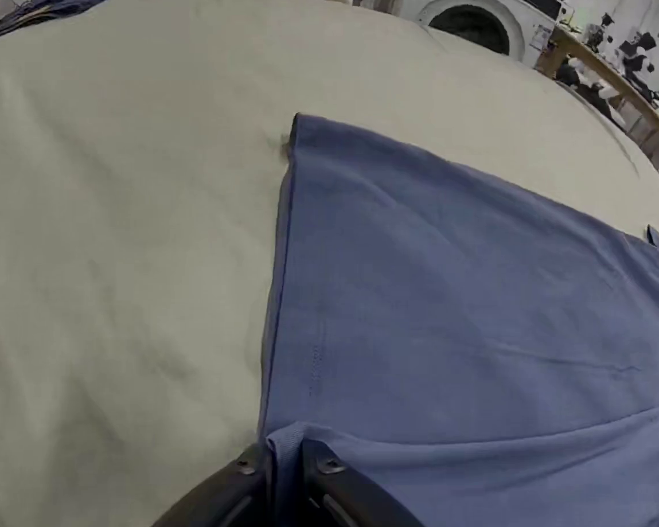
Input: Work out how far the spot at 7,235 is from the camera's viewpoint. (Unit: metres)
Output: About 0.127 meters
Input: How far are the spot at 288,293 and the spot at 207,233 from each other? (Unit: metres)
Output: About 0.053 meters
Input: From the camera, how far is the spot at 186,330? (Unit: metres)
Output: About 0.129 meters
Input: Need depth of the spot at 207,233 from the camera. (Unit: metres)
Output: About 0.160 meters
